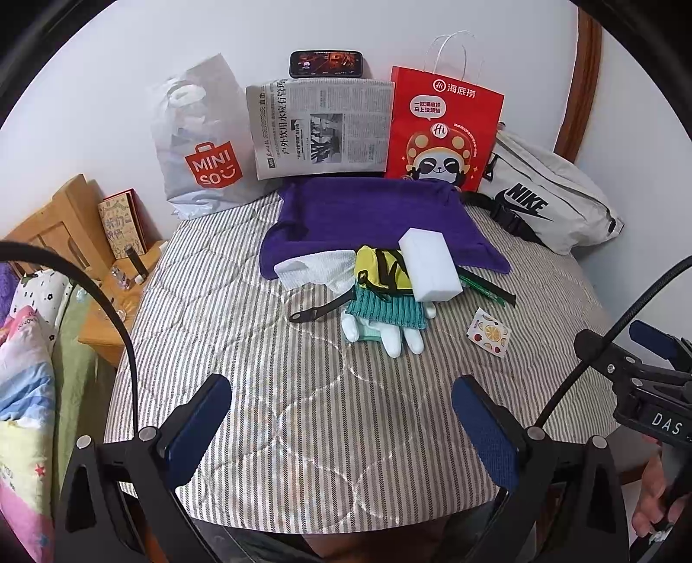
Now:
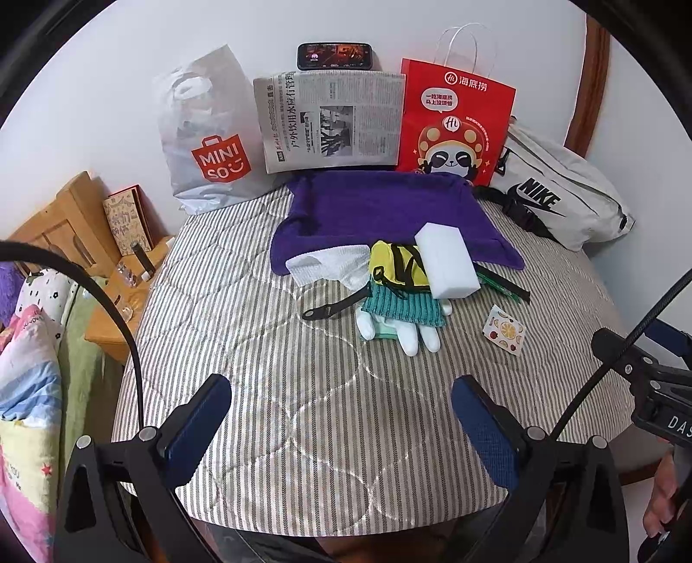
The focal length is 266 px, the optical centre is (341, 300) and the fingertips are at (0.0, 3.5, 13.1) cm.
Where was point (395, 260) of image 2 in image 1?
[379, 264]
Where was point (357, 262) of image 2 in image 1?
[343, 266]
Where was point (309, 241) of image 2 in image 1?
[297, 246]
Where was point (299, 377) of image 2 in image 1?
[285, 378]
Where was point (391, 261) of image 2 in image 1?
[375, 266]
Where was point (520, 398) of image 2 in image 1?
[504, 399]
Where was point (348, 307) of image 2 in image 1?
[333, 310]
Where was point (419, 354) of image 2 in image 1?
[403, 356]
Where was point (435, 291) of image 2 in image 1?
[418, 294]
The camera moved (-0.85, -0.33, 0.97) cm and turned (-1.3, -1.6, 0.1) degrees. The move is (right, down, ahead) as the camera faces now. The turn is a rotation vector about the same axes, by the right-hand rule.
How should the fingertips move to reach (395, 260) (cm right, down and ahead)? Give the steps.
Same point in image 1: (379, 264)
Lens distortion: small
With the camera's turn undone = (379, 264) rotated by (1.3, 1.6, -0.1) degrees = (387, 258)
Parallax in x = 387 - 395 = -8 px, too small to triangulate
Depth ≈ 29.9 cm
Right of the camera ≈ 6.2 cm
Down from the camera ≈ -4.7 cm
From the fingertips = (right, down, depth) - fingertips = (6.2, -4.7, 29.9) - (0.0, 3.5, 13.1) = (6.2, -8.2, 16.8) cm
If I closed now, would that point be between the fingertips? no
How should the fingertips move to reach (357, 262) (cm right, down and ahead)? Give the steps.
Same point in image 1: (343, 266)
Lens distortion: small
With the camera's turn undone = (343, 266) rotated by (1.3, 1.6, -0.1) degrees = (350, 260)
Parallax in x = 350 - 357 = -7 px, too small to triangulate
Depth ≈ 35.2 cm
Right of the camera = (x - centre x) * depth / focal length = (357 - 341) * 35.2 / 266 = 2.1 cm
Down from the camera = (y - centre y) * depth / focal length = (262 - 300) * 35.2 / 266 = -5.0 cm
From the fingertips = (right, down, depth) - fingertips = (2.1, -5.0, 35.2) - (0.0, 3.5, 13.1) = (2.1, -8.5, 22.1) cm
If I closed now, would that point be between the fingertips? no
